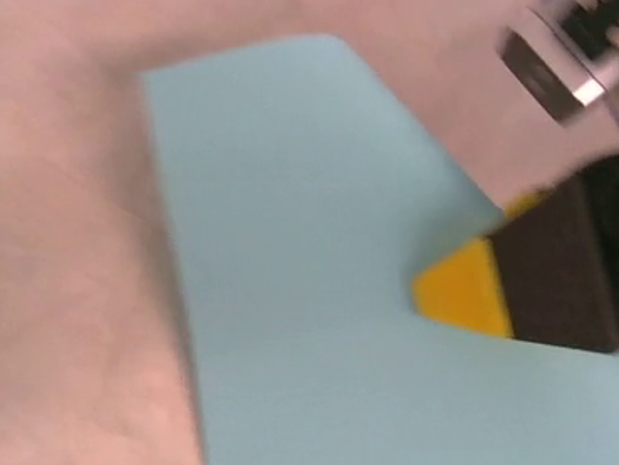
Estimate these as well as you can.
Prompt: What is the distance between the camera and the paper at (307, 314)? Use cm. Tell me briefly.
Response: Approximately 25.6cm.

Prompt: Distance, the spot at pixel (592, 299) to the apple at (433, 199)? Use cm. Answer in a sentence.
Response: This photo doesn't show any apple.

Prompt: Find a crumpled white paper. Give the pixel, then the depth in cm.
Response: I'd need a view that shows the crumpled white paper, and this one doesn't.

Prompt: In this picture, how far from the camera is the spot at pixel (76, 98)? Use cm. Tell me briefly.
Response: 30.0cm.

